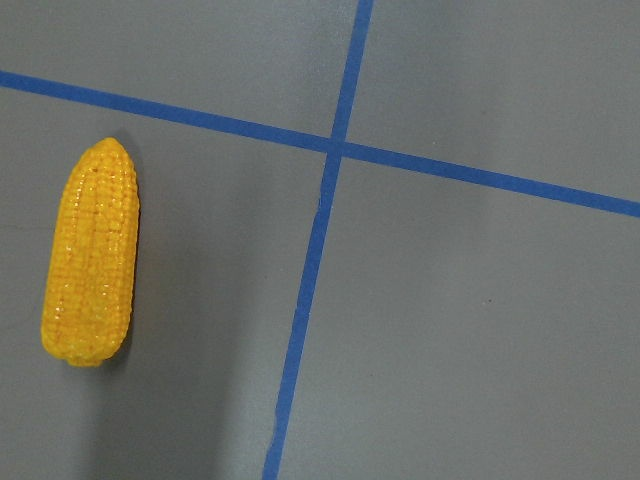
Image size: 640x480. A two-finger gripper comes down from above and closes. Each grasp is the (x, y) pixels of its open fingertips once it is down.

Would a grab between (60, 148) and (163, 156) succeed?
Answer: No

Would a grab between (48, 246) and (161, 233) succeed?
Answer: Yes

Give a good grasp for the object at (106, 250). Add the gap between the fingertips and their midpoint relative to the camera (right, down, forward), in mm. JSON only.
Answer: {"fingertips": [[31, 267], [174, 276]], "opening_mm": 89, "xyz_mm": [-137, 21, 292]}

